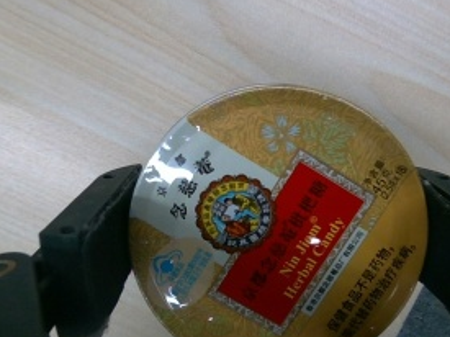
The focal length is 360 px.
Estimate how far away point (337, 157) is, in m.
0.069
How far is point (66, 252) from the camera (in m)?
0.061
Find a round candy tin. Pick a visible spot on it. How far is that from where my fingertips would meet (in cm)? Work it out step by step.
Where the fingertips would meet: at (268, 185), depth ≈ 11.2 cm
Round candy tin: at (277, 223), depth ≈ 7.0 cm
Forward = object depth - fingertip depth = 7.0 - 11.2 = -4.2 cm
Right of the fingertips ≈ -0.1 cm
Down from the fingertips ≈ 0.5 cm
Straight-line distance = √(forward² + right² + down²) = √((-4.2)² + (-0.1)² + 0.5²) = 4.2 cm
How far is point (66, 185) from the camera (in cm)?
13.5
